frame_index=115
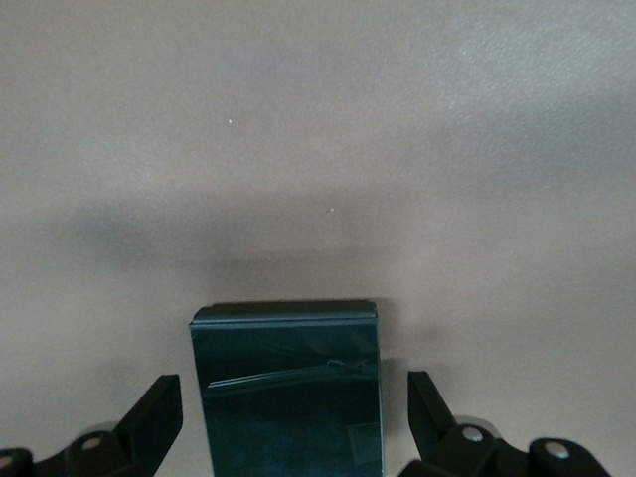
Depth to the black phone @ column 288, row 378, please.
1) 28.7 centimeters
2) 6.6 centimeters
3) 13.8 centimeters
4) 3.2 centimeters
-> 3)
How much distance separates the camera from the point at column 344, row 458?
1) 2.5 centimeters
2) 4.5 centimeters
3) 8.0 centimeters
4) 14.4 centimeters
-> 4)
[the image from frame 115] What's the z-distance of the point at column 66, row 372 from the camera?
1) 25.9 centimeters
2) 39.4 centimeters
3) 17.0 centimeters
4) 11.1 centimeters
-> 3)
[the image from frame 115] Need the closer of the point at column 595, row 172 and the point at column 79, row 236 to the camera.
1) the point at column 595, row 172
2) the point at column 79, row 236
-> 1)
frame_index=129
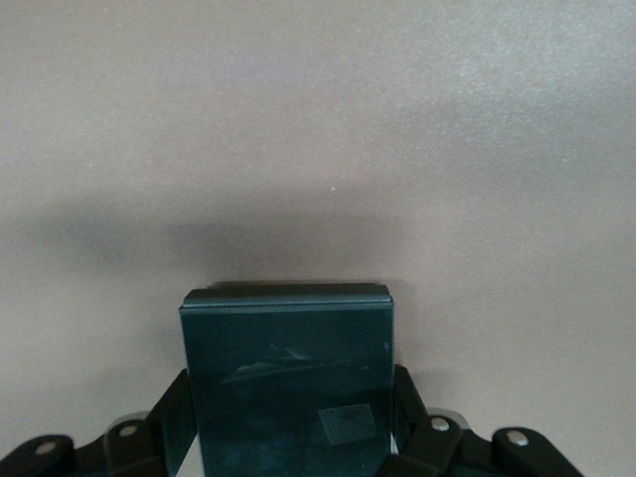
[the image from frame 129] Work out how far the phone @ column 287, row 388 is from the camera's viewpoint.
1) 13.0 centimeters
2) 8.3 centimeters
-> 1)
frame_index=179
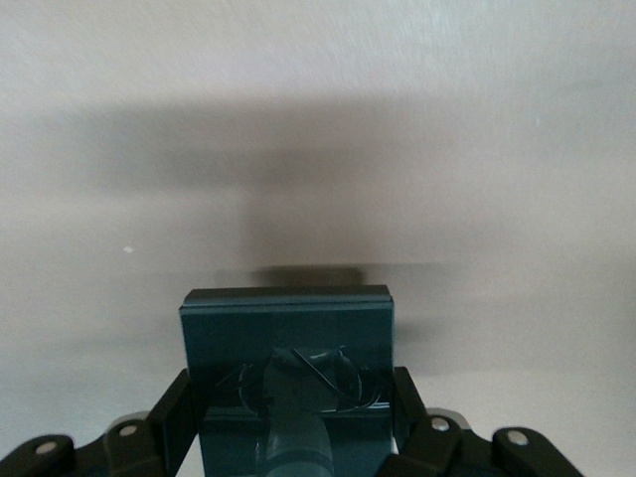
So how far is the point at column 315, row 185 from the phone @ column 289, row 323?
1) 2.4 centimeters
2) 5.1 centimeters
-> 2)
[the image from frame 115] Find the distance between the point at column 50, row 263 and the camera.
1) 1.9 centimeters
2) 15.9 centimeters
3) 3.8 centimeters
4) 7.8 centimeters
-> 2)
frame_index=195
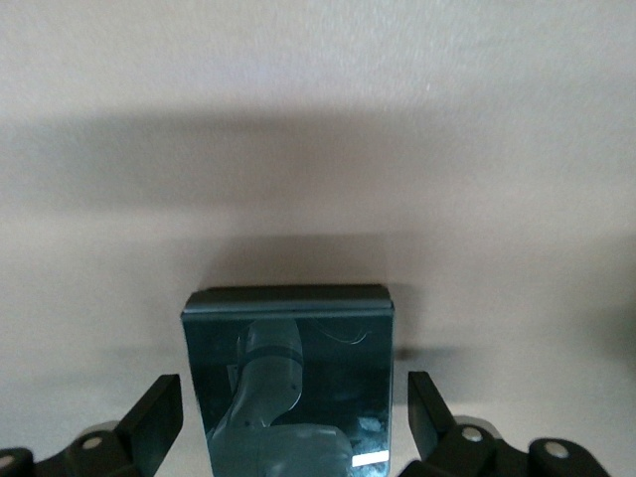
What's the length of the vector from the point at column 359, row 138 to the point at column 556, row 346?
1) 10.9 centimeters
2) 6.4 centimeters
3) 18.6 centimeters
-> 1)
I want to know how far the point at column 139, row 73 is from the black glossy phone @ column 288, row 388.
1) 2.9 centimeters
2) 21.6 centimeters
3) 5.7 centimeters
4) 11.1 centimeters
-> 4)
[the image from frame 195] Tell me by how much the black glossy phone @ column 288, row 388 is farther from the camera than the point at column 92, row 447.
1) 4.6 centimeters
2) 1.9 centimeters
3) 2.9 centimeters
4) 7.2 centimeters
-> 3)
